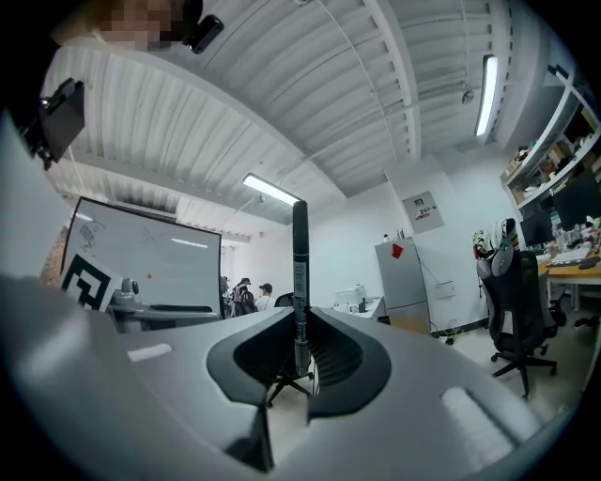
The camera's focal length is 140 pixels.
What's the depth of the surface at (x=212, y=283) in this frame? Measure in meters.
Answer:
about 1.002 m
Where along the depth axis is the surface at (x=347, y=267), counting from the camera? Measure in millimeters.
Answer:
about 2468 mm
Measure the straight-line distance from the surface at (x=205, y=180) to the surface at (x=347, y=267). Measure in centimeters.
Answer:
about 284.9 cm
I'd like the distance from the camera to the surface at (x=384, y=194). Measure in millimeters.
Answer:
about 2250 mm
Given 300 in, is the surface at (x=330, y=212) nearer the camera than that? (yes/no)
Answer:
yes
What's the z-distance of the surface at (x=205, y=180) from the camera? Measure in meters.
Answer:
about 1.932 m
